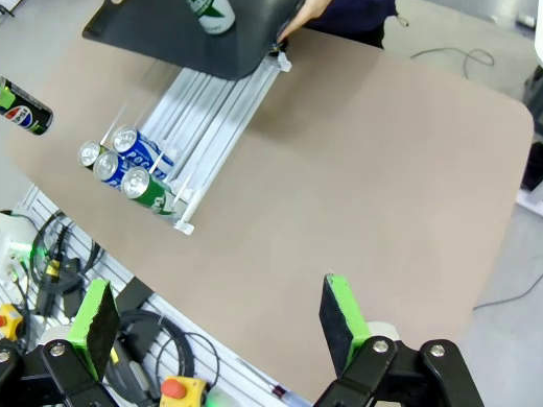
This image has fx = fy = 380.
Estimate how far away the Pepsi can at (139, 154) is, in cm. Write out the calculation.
Physical size ~ 4.8 cm
Opposite edges: (133, 163), (151, 141)
Size in pixels = sqrt((151 - 133)**2 + (163 - 141)**2) = 28 px
Depth = focal length * physical size / size in pixels = 380 * 4.8 / 28 = 65.1 cm
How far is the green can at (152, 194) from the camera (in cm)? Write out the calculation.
Physical size ~ 4.8 cm
Opposite edges: (144, 206), (162, 181)
Size in pixels = sqrt((162 - 144)**2 + (206 - 181)**2) = 31 px
Depth = focal length * physical size / size in pixels = 380 * 4.8 / 31 = 58.8 cm
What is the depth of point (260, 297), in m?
0.574
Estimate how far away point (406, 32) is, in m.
1.663
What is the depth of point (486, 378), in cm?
101.2
